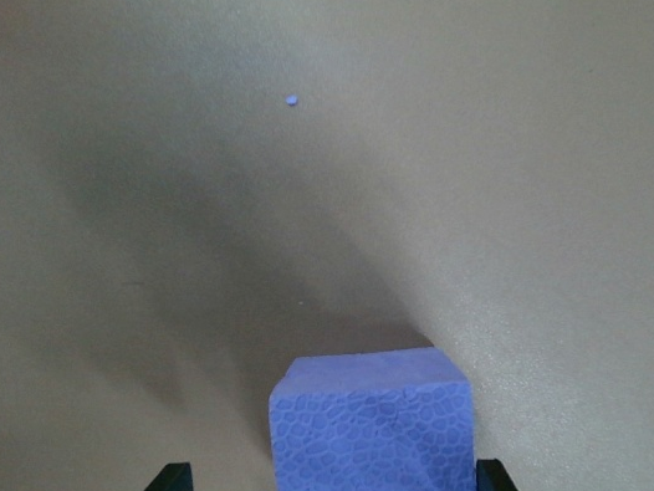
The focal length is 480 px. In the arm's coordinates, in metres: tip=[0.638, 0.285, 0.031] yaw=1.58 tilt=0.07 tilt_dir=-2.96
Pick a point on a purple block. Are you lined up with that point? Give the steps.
Purple block: pixel (373, 454)
Going straight down, the gripper lands at: (335, 466)
Error right in the picture ≈ 0.012 m
Error up in the picture ≈ 0.013 m
Picture right, in the arm's axes = (cos(yaw), sin(yaw)) = (cos(1.58), sin(1.58)) = (-0.009, 1.000)
Picture up, in the arm's axes = (-sin(yaw), cos(yaw)) = (-1.000, -0.009)
Move = error right × picture right + error up × picture up = 0.012 × (-0.009, 1.000) + 0.013 × (-1.000, -0.009) = (-0.013, 0.012) m
Target = tip + move = (0.638, 0.285) + (-0.013, 0.012) = (0.625, 0.297) m
Length of the move = √((-0.013)² + 0.012²) = 0.018 m
Lined up (within 0.02 m)? 0.018 < 0.02, so yes
